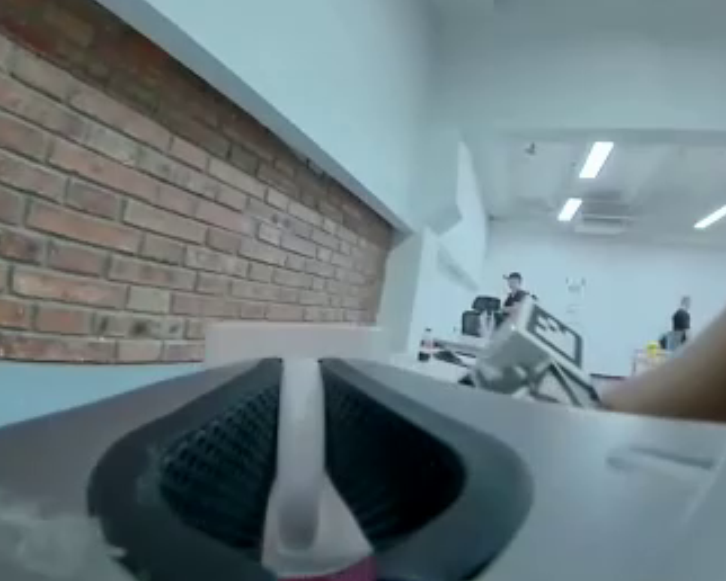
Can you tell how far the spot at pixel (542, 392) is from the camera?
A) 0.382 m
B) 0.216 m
B)
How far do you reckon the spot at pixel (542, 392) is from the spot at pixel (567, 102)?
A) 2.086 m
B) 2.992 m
A)
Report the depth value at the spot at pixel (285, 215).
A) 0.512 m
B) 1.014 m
B)
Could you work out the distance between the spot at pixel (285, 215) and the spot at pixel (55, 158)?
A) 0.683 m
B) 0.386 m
A)
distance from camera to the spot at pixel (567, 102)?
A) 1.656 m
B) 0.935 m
A)
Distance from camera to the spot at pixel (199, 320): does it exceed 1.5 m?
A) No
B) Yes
A)
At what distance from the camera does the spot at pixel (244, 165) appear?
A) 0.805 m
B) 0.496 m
A)
